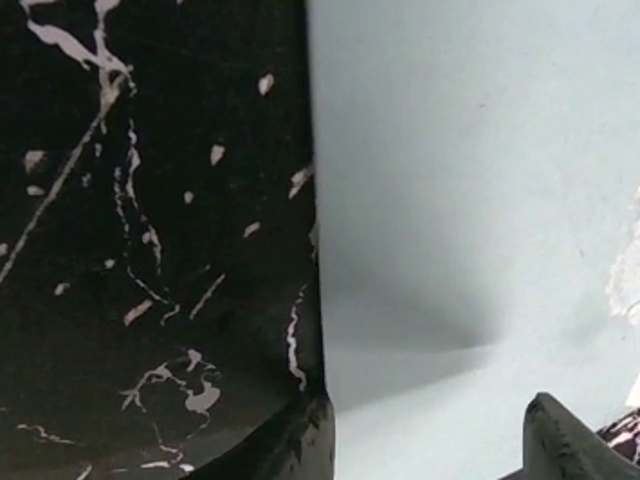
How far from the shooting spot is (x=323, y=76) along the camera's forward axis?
3.64 inches

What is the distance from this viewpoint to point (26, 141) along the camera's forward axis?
0.085 m

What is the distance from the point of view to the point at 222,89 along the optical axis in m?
0.089

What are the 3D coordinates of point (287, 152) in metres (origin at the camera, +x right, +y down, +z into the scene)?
(-0.004, -0.011, 0.100)

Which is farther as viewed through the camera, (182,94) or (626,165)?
(626,165)

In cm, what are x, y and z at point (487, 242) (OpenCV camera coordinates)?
(2.8, 0.0, 13.0)

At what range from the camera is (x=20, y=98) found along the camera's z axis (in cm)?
8.1

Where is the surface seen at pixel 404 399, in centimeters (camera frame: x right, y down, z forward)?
(1.8, 3.4, 16.3)

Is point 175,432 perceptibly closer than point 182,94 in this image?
No

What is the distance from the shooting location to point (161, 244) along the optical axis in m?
0.103

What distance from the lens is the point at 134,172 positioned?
93 millimetres

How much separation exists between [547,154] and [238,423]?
73mm

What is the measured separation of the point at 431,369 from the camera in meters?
0.157

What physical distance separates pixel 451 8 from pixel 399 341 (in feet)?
0.228

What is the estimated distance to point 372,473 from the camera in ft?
0.613

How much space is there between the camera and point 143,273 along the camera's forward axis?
0.346ft

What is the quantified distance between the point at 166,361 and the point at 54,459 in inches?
1.03

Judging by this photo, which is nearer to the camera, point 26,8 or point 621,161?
point 26,8

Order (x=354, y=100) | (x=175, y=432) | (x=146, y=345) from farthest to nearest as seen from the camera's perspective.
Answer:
1. (x=175, y=432)
2. (x=146, y=345)
3. (x=354, y=100)

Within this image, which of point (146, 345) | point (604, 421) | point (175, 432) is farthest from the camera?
point (604, 421)

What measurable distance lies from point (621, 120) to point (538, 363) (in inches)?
2.99

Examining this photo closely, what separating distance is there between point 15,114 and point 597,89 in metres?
0.075
